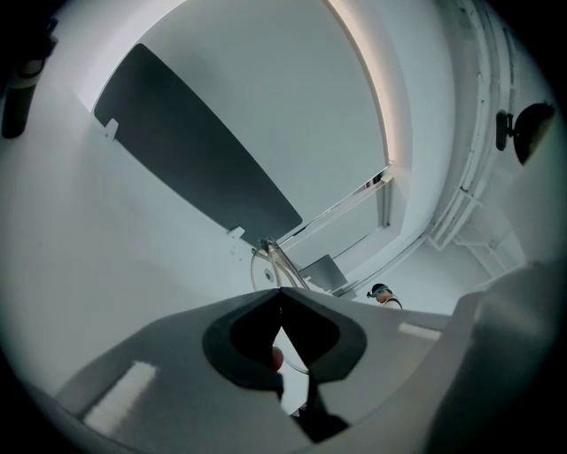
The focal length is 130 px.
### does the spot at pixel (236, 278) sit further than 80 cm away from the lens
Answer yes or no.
No

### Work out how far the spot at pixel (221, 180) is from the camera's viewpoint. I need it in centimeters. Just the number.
36.5

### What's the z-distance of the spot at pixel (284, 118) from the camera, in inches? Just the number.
18.0

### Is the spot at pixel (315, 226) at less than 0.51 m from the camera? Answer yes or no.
No

